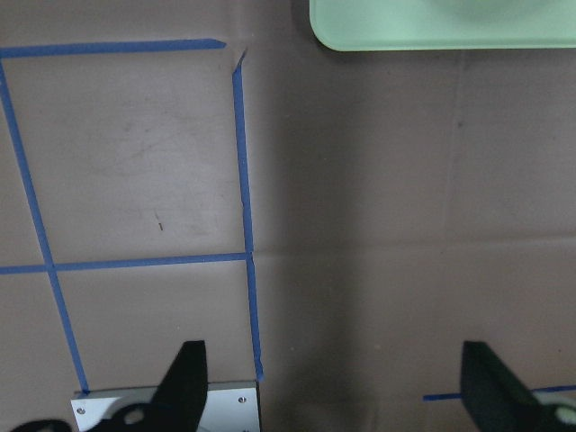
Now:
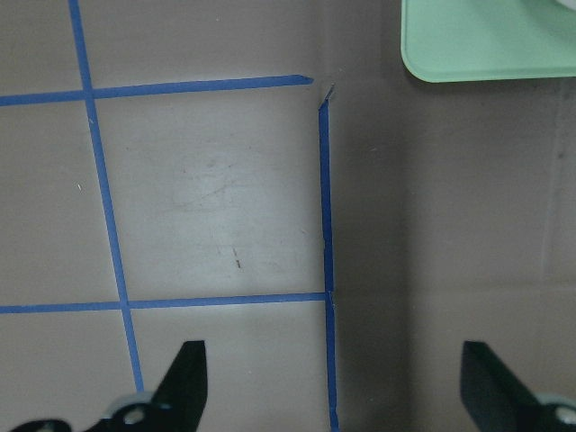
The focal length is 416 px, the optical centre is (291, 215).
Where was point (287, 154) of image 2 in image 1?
[203, 119]
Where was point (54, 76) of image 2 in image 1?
out of view
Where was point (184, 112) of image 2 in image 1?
[96, 75]
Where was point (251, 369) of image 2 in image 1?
[179, 325]
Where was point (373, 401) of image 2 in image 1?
[294, 350]
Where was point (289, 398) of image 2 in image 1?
[216, 350]
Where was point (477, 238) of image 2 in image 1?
[385, 201]
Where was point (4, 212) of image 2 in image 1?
out of view
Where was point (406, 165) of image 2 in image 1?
[318, 131]
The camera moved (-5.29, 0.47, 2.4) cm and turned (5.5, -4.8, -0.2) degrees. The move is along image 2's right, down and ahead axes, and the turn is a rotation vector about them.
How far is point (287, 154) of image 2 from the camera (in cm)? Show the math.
Same point in image 1: (203, 119)
Lens distortion: small
Corrected for the turn = (203, 119) rotated by (-5.5, 4.8, 0.2) degrees = (240, 161)
Shift in x = 240 - 287 = -47 px
Pixels from centre = 240 - 291 = -51 px
Depth = (focal length * move right - pixels from centre * move ahead) / shift = (416 * (-5.29) - (-51) * 2.4) / (-47) = (-2200.64 - (-122.4)) / (-47) = -2078.24 / (-47) = 44.2 cm
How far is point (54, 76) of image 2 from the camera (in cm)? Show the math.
Same point in image 1: out of view, so can't triangulate
Estimated depth: about 42.9 cm
